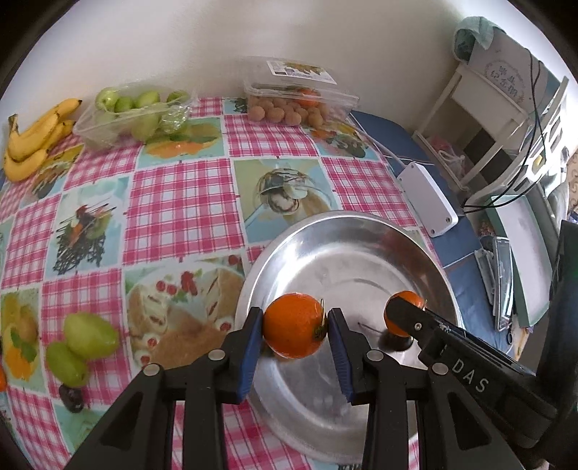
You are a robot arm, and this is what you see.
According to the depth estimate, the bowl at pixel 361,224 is 8.5 in from the camera.
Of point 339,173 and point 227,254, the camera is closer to point 227,254.
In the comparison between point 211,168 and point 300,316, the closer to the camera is point 300,316.
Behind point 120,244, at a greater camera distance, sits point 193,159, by 2.5 in.
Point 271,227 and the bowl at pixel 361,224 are 3.6 in apart.
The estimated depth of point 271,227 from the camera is 8.7 in.
